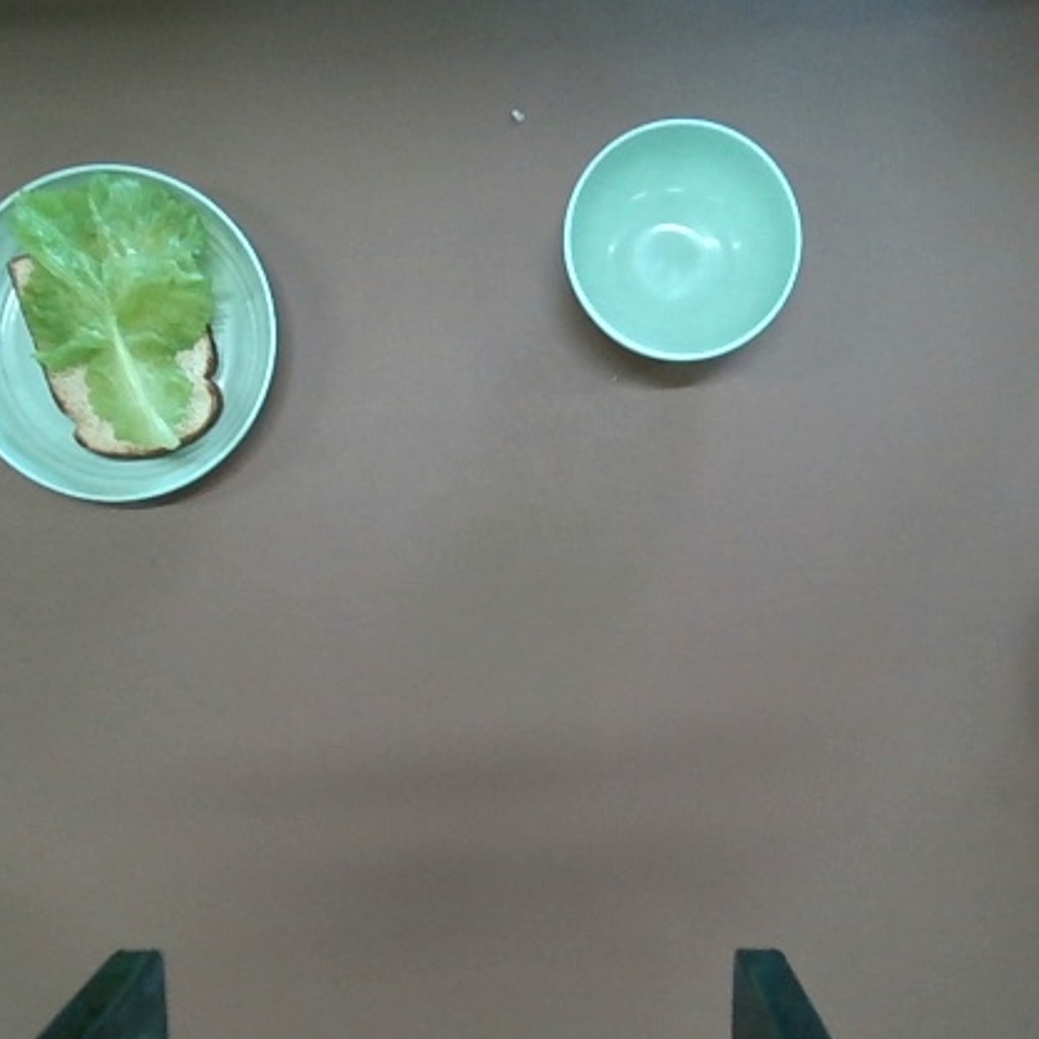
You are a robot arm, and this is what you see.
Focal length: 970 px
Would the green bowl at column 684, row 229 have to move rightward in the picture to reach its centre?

No

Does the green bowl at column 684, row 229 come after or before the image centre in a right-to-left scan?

Before

